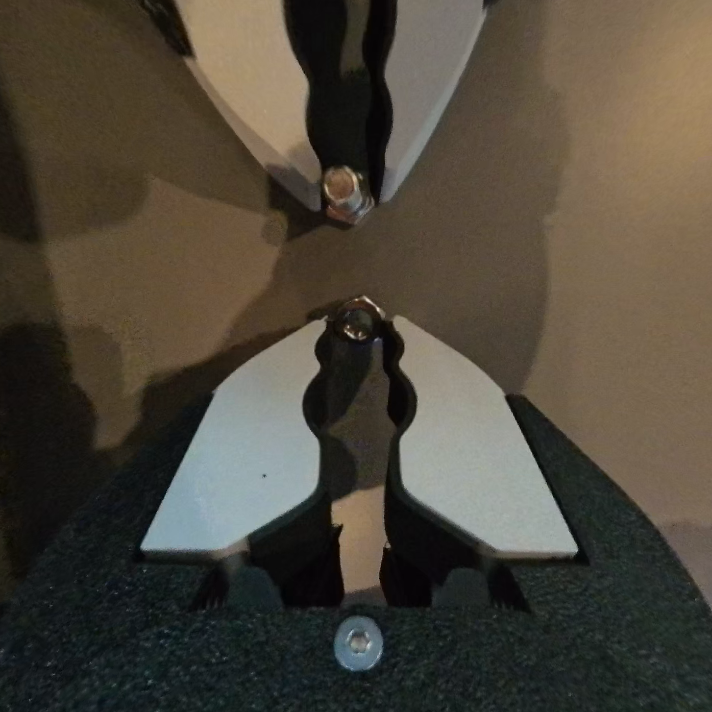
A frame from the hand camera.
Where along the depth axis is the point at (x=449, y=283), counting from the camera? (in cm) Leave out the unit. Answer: 15.3
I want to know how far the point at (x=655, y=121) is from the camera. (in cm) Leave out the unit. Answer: 13.5
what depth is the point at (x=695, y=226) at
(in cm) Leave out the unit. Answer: 14.4
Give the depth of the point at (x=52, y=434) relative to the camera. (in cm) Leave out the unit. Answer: 17.8
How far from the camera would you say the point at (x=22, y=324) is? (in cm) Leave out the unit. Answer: 16.4
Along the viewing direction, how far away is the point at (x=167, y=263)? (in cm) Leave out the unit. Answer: 15.5
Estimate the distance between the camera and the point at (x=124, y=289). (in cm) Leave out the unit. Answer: 15.9
